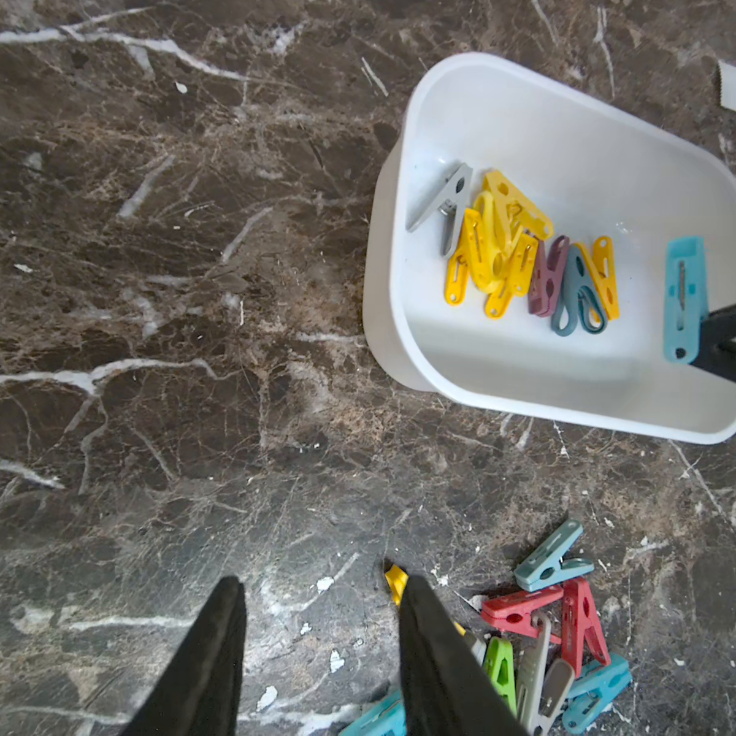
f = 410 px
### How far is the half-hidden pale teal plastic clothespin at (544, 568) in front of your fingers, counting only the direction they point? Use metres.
0.111

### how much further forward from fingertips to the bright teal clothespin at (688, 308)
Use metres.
0.124

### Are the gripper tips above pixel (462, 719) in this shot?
yes

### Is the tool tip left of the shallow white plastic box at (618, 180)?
yes

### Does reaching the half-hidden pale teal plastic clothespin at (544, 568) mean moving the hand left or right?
right

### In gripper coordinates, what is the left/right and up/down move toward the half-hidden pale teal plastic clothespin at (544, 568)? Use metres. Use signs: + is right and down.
[0.138, 0.129]

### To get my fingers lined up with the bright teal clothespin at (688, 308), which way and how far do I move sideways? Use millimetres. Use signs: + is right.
175

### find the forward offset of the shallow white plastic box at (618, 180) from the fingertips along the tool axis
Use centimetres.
22.7

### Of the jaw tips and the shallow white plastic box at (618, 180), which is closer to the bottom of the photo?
the jaw tips

